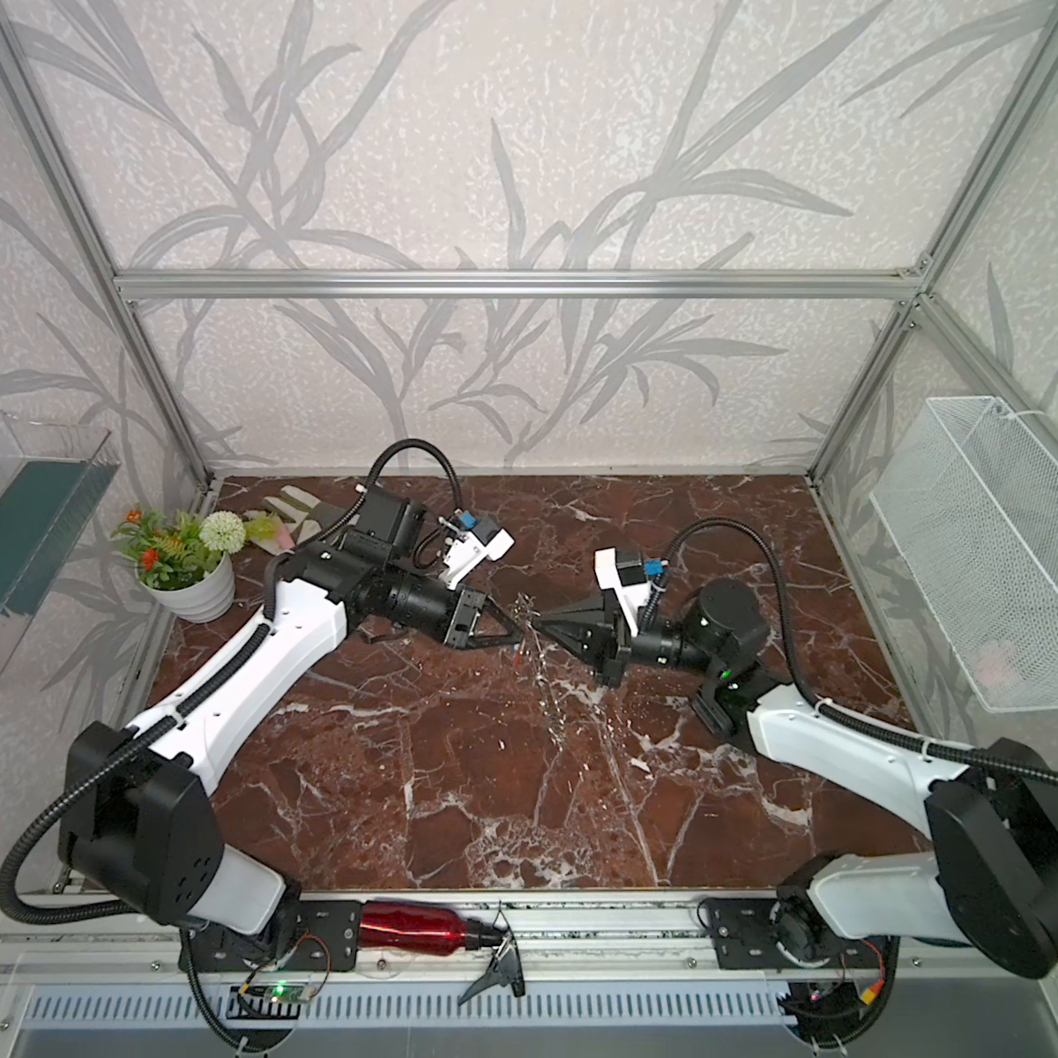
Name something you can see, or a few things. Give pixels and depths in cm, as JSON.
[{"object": "white wire mesh basket", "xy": [1005, 601], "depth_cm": 81.4}, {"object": "white ribbed plant pot", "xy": [203, 601], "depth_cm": 97.4}, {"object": "artificial green plant with flowers", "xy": [175, 549], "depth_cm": 88.4}]
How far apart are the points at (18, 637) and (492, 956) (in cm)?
60.2
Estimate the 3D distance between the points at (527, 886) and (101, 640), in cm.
70.4
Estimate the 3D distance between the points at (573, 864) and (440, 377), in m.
0.77
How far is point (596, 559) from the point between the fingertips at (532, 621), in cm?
10.8
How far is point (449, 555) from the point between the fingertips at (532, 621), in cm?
11.7
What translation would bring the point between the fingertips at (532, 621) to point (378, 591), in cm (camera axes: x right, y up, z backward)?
-15.2, 4.3, 10.4
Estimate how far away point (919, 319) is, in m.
0.98
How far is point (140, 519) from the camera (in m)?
0.93
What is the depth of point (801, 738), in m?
0.57
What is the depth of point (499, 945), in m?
0.73
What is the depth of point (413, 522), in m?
0.66
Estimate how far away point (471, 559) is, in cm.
70.1
